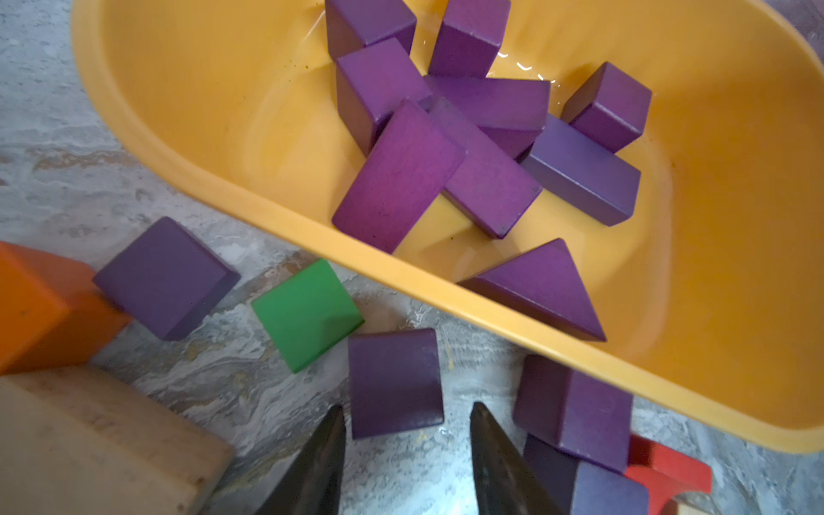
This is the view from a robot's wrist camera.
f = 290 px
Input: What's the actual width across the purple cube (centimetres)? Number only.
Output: 3.0
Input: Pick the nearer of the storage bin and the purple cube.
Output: storage bin
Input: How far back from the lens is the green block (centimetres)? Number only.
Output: 10.6
